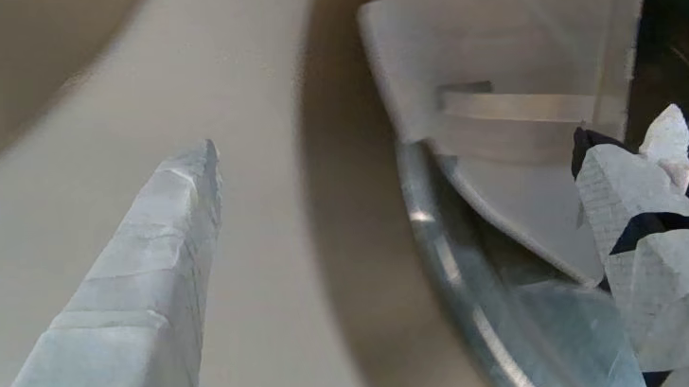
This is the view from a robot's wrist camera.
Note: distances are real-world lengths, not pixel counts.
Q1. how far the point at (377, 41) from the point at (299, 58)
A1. Approx. 2.5 cm.

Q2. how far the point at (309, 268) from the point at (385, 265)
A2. Approx. 2.2 cm.

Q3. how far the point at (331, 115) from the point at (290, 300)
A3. Approx. 5.4 cm.

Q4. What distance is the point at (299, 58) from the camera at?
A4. Approx. 17.7 cm.

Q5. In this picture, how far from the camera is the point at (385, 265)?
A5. Approx. 17.2 cm.

